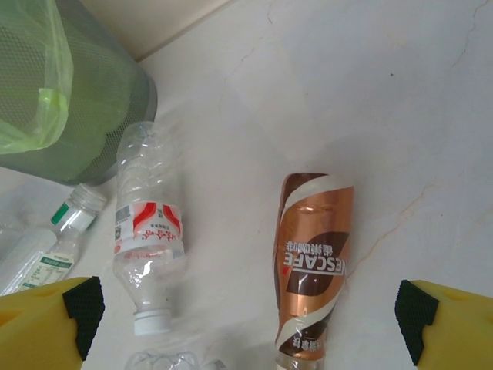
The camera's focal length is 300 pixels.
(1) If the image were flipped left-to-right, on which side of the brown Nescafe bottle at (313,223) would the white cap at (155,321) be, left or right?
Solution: Right
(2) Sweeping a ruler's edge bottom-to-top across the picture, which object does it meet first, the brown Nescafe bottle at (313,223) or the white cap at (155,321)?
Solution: The white cap
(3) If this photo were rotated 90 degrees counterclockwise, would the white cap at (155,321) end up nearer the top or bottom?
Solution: Bottom
